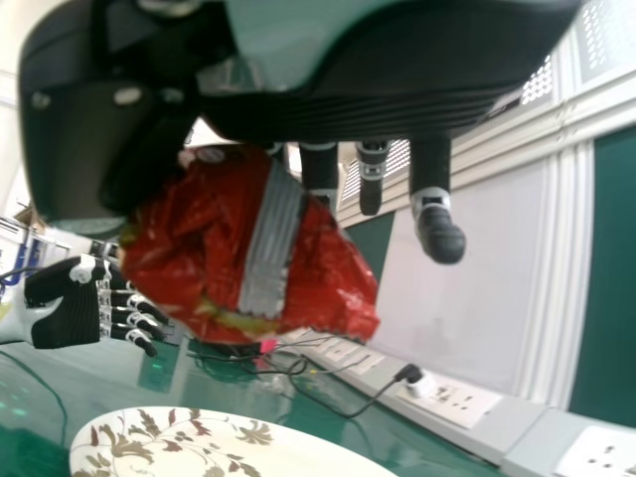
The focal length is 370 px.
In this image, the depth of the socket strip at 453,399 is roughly 52 cm.
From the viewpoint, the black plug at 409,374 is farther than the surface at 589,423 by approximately 20 cm.
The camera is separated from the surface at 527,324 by 51 cm.
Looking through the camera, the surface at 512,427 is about 43 cm away.
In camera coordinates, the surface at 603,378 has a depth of 37 cm.
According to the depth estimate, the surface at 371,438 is 45 cm from the camera.
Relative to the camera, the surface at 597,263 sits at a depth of 42 cm.
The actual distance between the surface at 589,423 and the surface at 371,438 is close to 28 cm.
